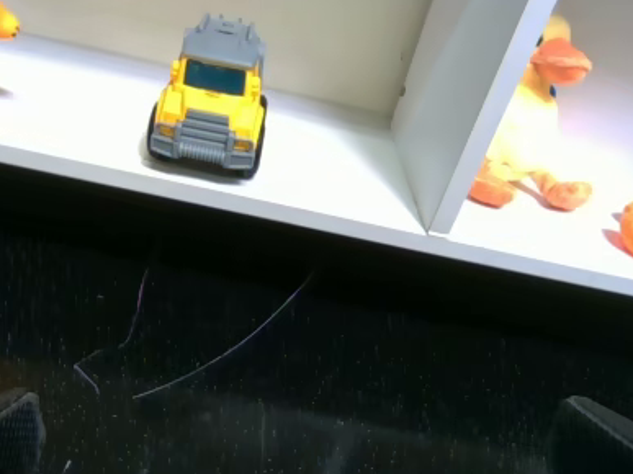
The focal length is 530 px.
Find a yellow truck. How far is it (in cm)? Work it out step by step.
Pixel: (211, 108)
Opposite edges: (169, 83), (265, 104)
Apparent size = sqrt((265 - 169)^2 + (104 - 83)^2) = 98 px
Physical size: about 5.2 cm
Distance = focal length * physical size / apparent size = 530 * 5.2 / 98 = 28.1 cm
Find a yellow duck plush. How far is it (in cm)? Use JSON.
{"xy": [527, 141], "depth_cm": 34.8}
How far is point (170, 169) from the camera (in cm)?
29.9
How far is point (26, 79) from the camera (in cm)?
36.6
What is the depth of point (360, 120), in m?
0.430
